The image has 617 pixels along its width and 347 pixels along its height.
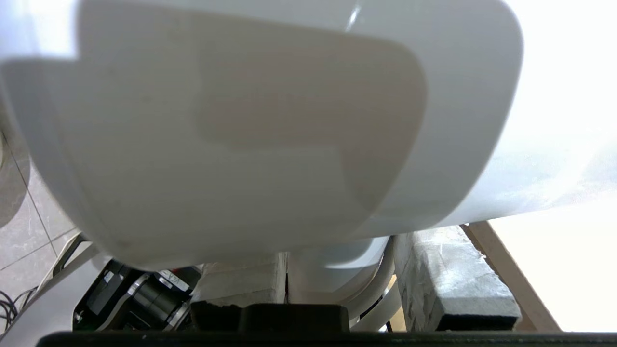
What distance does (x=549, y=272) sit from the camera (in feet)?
0.714

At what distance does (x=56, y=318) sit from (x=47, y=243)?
0.347 metres

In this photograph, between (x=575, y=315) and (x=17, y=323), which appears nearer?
(x=575, y=315)

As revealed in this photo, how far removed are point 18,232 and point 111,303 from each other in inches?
19.07

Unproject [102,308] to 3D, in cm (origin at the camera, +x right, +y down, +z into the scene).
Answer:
(-52.7, 34.4, 78.2)

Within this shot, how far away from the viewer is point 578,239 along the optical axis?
0.735ft

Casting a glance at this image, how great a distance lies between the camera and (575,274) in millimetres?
219

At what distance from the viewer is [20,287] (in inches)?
37.63

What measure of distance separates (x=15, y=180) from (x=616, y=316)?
1.404 meters

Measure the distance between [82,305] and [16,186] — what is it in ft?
1.731

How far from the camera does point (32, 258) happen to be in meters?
0.973

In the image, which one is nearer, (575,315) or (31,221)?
(575,315)

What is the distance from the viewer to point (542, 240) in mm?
221

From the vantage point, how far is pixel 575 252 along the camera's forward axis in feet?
0.728

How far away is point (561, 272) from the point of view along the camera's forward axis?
21.8 cm

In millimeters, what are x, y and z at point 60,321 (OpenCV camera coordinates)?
(-607, 361, 748)

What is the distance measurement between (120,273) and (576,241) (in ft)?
3.005

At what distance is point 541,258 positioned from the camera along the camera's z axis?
0.219 metres

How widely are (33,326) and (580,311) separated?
1.042 metres

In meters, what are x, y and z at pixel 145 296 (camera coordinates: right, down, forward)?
(-0.427, 0.320, 0.801)
